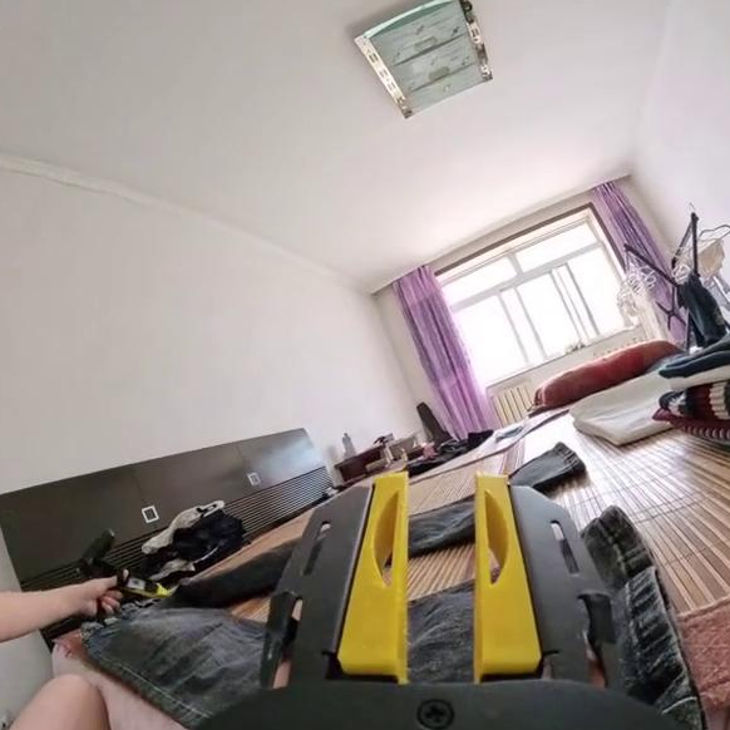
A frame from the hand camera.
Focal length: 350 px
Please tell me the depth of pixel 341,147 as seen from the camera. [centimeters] 275.6 centimeters
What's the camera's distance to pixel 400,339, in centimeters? 522.0 centimeters
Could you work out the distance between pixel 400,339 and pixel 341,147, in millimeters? 2965 millimeters
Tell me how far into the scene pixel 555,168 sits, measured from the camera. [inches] 139.6 inches
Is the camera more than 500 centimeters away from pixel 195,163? nope
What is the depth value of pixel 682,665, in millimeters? 63 millimeters
